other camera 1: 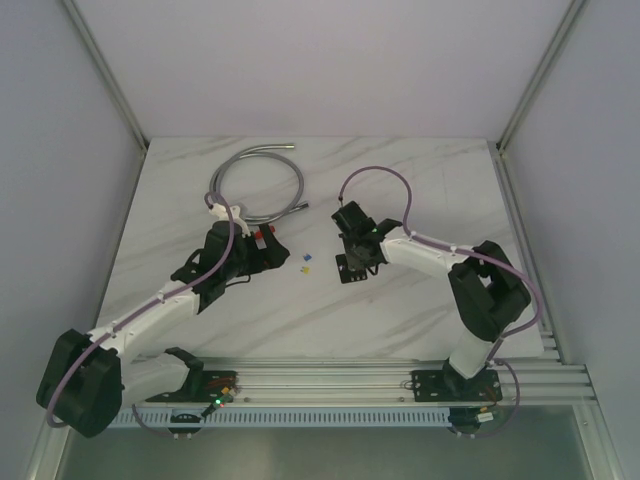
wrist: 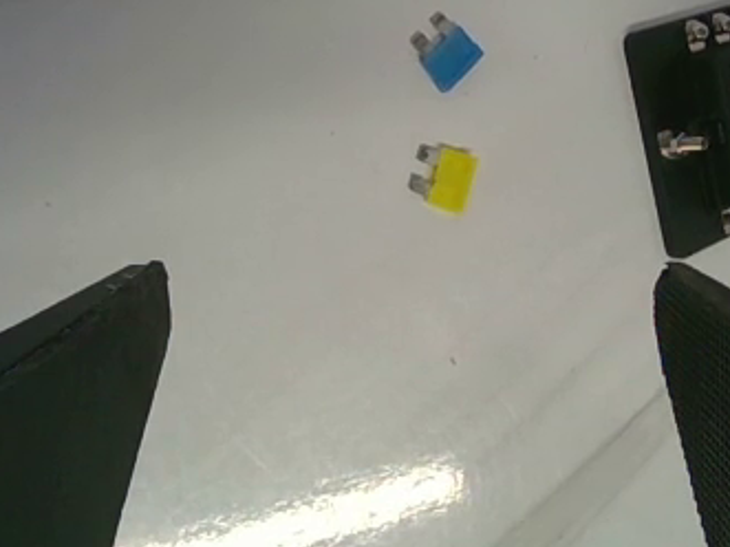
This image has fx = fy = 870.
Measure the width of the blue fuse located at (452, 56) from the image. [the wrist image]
1.9 centimetres.
